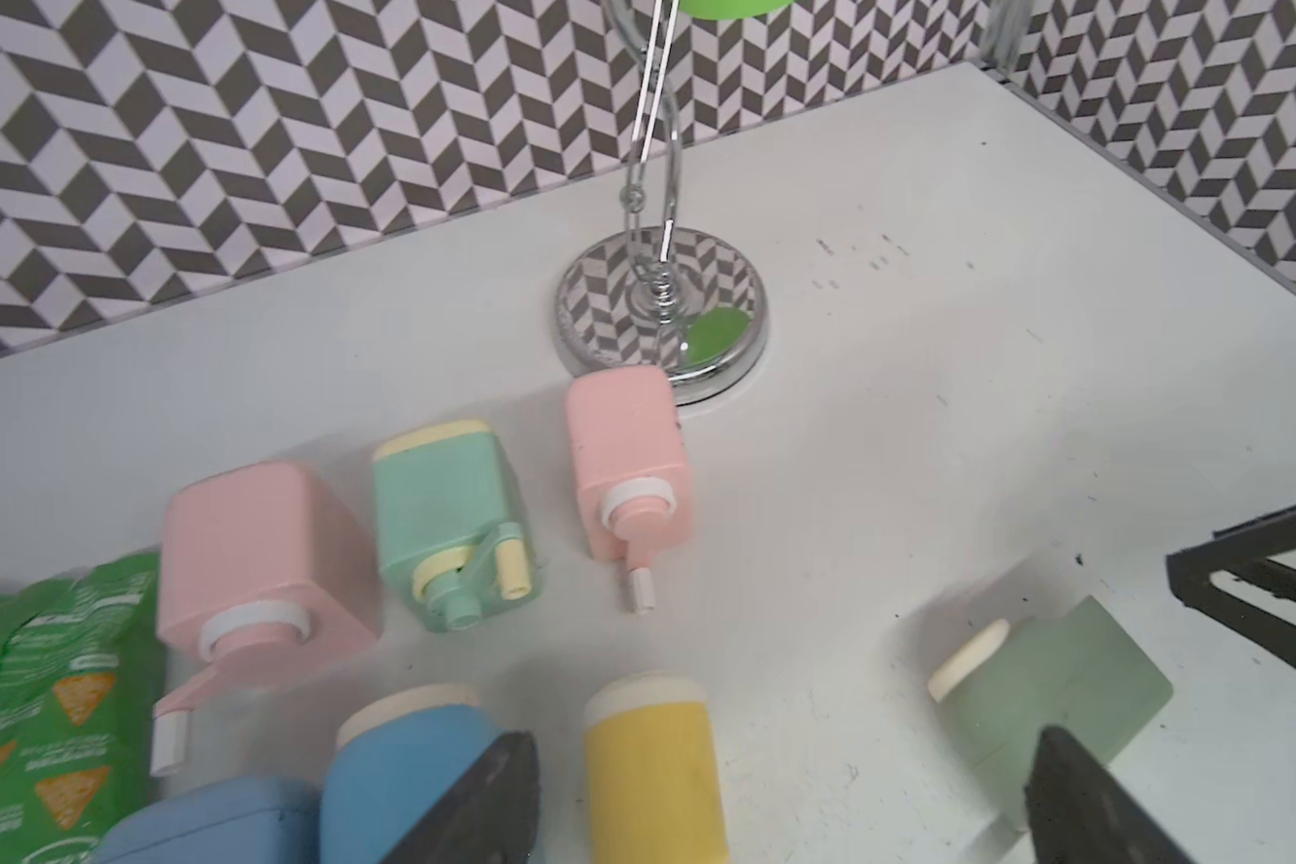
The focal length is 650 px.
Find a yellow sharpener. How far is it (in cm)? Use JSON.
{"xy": [648, 778], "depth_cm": 23.1}
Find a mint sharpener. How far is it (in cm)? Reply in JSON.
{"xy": [447, 516], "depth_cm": 27.5}
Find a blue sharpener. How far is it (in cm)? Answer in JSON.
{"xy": [394, 770], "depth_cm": 21.9}
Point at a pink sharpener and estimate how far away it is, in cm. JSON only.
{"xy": [265, 557], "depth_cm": 26.9}
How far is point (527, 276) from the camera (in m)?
0.485
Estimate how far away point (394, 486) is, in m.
0.282
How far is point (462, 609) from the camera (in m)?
0.281
